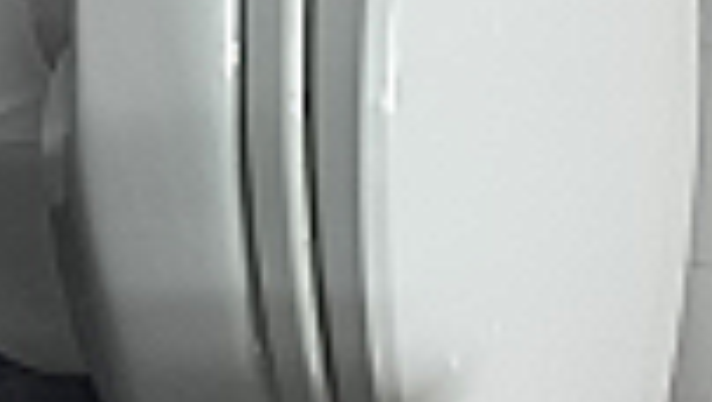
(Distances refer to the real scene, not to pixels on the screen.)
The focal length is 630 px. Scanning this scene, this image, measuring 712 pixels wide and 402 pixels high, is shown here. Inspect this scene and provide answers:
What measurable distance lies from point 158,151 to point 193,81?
2.2 cm

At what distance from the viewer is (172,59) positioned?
0.17 meters

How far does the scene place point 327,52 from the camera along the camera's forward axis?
6.21 inches

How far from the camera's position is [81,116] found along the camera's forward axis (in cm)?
18.3

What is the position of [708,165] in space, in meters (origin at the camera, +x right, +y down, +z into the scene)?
(0.253, -0.025, 0.437)

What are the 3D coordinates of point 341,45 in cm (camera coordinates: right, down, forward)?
(-0.3, -3.8, 15.6)

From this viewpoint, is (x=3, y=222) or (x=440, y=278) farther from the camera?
(x=3, y=222)

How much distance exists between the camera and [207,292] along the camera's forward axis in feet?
0.59

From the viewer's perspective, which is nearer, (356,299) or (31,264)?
(356,299)

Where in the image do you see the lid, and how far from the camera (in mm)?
(525,193), 221 mm

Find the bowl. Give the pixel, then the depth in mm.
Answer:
(151,229), 181 mm

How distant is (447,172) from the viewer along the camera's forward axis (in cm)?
18.2

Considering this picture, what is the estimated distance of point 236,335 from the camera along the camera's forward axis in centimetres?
18.0

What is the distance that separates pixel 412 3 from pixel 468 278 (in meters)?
0.08

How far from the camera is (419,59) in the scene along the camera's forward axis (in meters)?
0.17

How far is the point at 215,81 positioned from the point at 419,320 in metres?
0.09

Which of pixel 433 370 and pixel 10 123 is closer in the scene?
pixel 433 370

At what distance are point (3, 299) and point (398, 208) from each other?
416 mm

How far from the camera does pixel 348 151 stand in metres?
0.16
